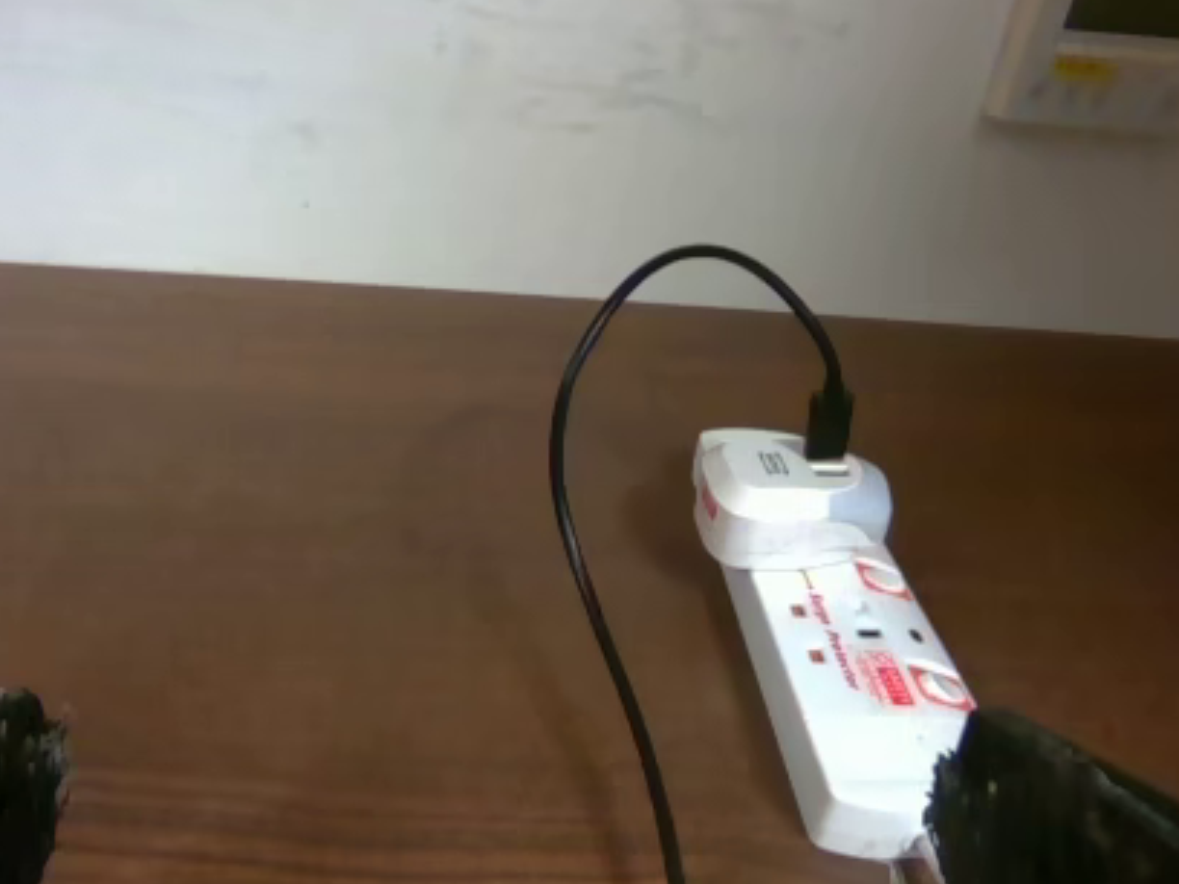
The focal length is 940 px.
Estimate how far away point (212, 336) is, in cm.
53.6
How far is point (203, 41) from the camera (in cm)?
54.2
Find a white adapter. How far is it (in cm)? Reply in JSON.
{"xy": [868, 694], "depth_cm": 30.0}
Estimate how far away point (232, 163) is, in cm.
57.7
